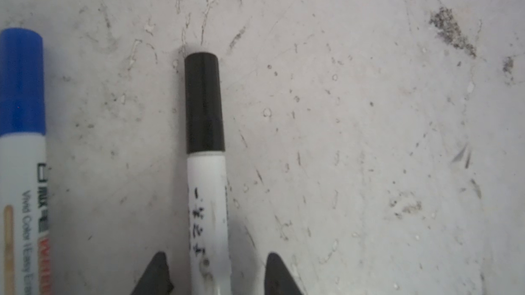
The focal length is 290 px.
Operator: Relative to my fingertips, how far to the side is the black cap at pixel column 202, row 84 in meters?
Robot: Left: 0.007m.
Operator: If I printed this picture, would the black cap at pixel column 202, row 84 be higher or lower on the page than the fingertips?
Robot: Higher.
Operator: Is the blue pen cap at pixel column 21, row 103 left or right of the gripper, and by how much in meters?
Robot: Left: 0.065m.
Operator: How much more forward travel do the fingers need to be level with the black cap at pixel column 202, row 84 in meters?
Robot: 0.034m.
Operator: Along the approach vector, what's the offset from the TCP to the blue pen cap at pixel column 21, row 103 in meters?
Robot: 0.021m.
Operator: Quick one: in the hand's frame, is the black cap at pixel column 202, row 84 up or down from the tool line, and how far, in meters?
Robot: Up: 0.048m.
